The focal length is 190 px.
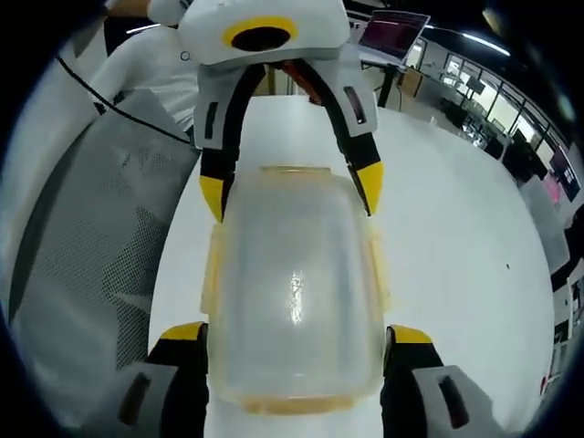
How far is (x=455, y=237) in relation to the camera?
0.220 m

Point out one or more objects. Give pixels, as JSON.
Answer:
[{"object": "laptop", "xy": [392, 27]}, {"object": "clear plastic food container", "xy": [292, 282]}, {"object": "grey mesh office chair", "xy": [82, 238]}]

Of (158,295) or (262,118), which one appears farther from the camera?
(262,118)

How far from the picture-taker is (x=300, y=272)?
0.163 meters

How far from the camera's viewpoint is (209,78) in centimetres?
9.0

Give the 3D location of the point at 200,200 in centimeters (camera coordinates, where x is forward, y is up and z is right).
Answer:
(23.6, 4.2, -12.5)

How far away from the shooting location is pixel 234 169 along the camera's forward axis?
14.1 centimetres

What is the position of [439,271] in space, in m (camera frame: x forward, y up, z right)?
(0.193, -0.052, 0.189)

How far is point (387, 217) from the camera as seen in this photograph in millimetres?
231

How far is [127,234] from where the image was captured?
0.175m

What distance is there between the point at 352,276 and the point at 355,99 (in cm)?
13.9

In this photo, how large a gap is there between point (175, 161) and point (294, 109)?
0.281 m

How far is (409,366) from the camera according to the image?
0.179 ft

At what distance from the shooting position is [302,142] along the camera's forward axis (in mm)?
303

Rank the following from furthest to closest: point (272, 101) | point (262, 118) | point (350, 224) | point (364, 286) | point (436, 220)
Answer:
1. point (272, 101)
2. point (262, 118)
3. point (436, 220)
4. point (350, 224)
5. point (364, 286)

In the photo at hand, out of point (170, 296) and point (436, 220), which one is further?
point (436, 220)

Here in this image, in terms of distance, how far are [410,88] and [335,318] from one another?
4888 millimetres

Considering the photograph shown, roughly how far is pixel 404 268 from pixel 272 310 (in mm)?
157
